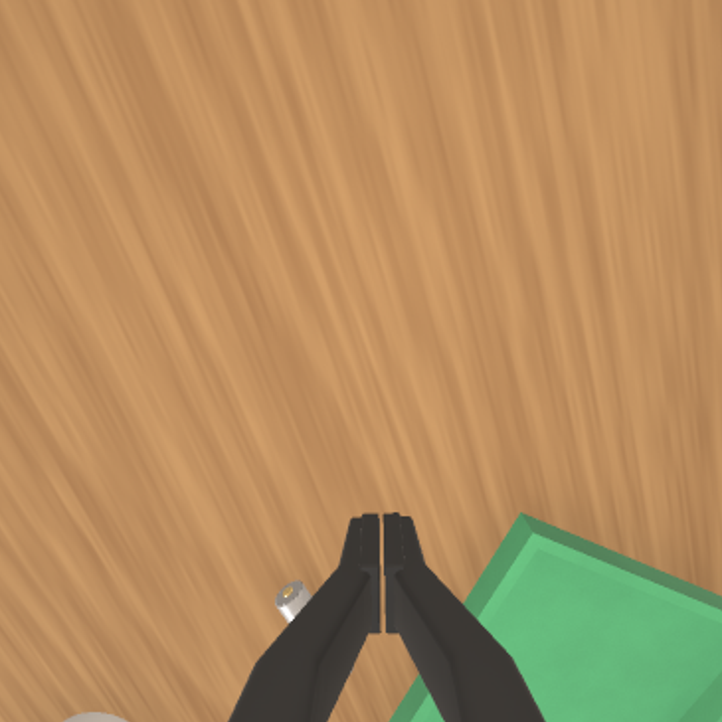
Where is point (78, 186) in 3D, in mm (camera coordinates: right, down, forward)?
(-98, -60, 162)

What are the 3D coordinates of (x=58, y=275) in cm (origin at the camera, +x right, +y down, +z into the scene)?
(-11.0, -3.0, 17.0)

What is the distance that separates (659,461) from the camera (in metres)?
0.182

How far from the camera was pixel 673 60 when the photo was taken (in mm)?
149

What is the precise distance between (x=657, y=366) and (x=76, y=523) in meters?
0.254

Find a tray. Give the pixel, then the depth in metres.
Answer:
(604,659), 0.203 metres

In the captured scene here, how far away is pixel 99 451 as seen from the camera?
0.608ft

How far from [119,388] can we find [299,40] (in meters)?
0.141

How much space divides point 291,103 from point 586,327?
5.30 inches

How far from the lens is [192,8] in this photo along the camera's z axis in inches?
5.89

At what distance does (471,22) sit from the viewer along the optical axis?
148 millimetres

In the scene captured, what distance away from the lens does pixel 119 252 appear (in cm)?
16.7

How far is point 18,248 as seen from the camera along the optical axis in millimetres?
168

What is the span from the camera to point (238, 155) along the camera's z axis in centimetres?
15.9
